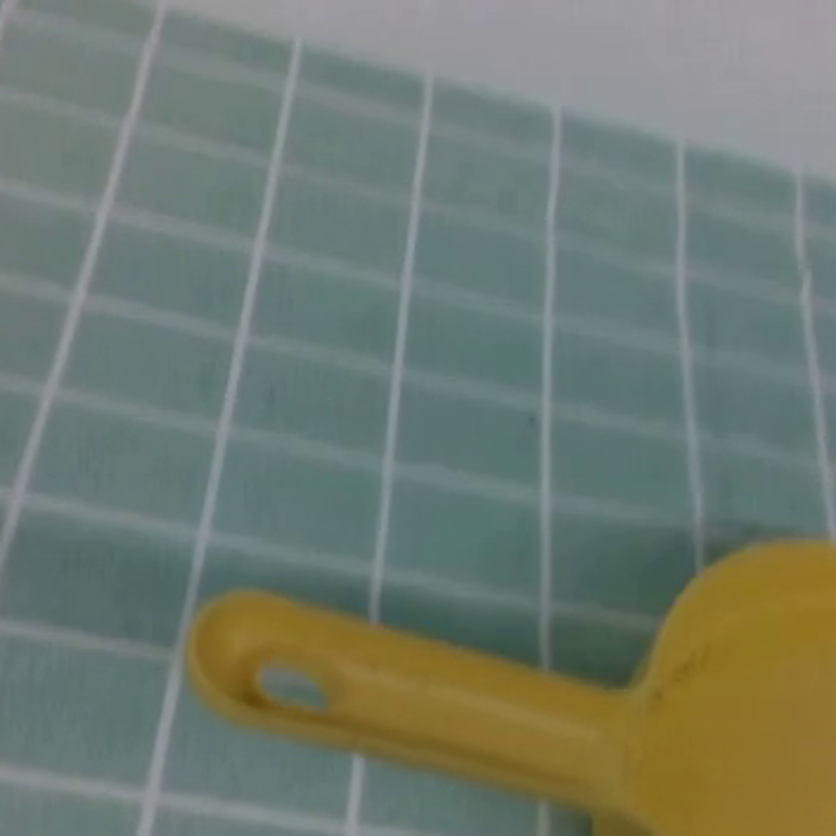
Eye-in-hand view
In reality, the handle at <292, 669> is 1.1 in wide.
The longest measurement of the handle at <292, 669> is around 4.2 in.
